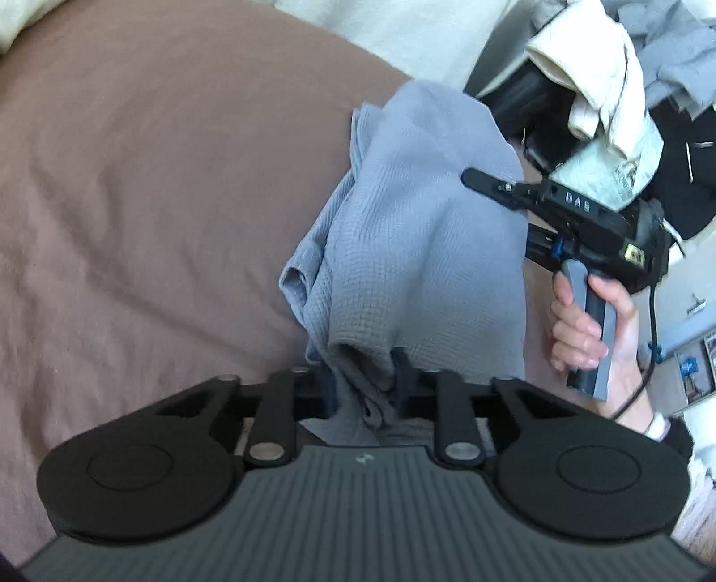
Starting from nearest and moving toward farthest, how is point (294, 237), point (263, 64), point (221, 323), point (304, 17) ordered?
point (221, 323) < point (294, 237) < point (263, 64) < point (304, 17)

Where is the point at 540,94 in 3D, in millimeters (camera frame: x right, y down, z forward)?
(513, -551, 745)

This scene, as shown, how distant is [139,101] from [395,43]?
0.592 metres

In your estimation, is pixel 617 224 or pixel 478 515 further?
pixel 617 224

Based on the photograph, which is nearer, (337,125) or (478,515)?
(478,515)

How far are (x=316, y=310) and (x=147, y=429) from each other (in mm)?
89

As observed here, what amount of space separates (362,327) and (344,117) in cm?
20.4

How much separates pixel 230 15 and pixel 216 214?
0.921ft

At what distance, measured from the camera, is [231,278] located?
0.145 meters

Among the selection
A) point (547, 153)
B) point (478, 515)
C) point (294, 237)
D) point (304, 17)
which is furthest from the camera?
point (547, 153)

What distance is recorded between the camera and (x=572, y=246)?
22.8 centimetres

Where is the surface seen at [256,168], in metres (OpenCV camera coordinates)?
(-0.060, -0.070, 0.182)

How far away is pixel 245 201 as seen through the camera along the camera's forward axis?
16.7 centimetres

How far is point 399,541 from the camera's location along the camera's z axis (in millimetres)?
43

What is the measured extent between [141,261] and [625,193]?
4.840ft

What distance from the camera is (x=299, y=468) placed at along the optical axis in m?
0.061

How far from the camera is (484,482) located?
0.056 meters

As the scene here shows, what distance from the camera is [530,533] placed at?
0.135 feet

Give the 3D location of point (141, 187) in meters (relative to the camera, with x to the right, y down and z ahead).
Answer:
(-0.106, -0.049, 0.134)

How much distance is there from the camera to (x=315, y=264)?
0.160 meters

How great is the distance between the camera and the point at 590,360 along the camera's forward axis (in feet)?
0.744

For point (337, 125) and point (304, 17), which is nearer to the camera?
point (337, 125)

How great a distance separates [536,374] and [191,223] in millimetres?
273
